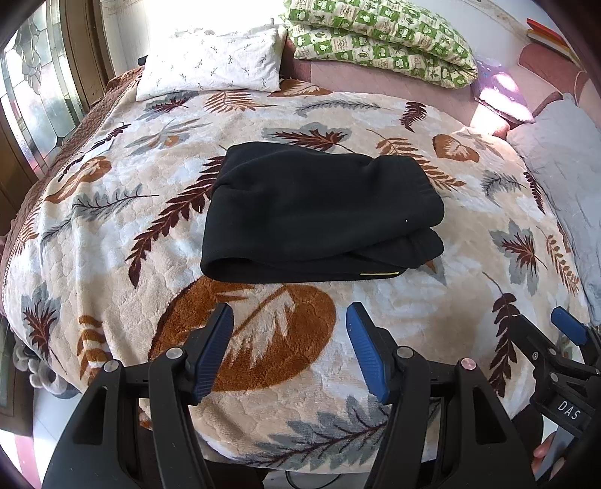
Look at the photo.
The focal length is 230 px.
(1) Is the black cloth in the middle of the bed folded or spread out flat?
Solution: The black cloth is folded.
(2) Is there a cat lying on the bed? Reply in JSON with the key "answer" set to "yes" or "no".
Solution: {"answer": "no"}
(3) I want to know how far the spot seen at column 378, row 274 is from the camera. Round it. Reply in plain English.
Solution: Approximately 0.18m.
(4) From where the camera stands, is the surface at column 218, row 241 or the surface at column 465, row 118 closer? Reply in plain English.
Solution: The surface at column 218, row 241 is closer to the camera.
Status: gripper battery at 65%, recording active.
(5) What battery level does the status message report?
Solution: The status message reports a battery level of 65%.
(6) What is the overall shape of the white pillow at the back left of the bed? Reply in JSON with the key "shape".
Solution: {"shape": "rectangular"}
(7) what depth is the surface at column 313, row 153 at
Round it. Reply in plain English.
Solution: About 0.20m.
